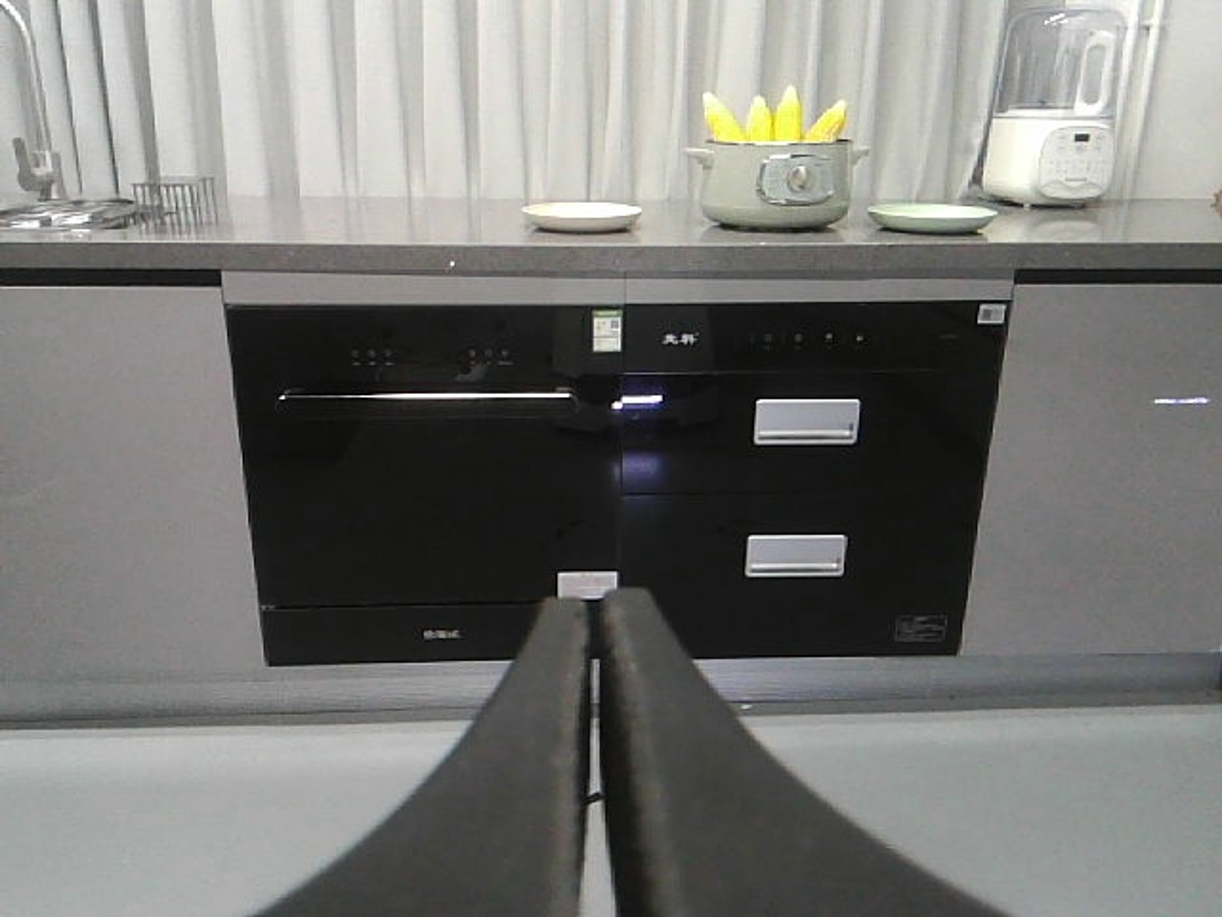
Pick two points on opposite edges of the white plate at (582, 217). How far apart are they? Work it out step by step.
Actual size: about 17.8 cm
Edges: (526, 217), (638, 217)
Apparent size = 638 - 526 = 112 px
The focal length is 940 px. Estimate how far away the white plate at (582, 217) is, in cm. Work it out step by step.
Depth = focal length * actual size / apparent size = 940 * 17.8 / 112 = 149.4 cm
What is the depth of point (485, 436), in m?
1.469
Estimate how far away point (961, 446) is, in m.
1.518
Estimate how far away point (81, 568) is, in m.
1.513
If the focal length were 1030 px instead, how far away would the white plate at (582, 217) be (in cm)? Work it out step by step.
Depth = focal length * actual size / apparent size = 1030 * 17.8 / 112 = 163.7 cm
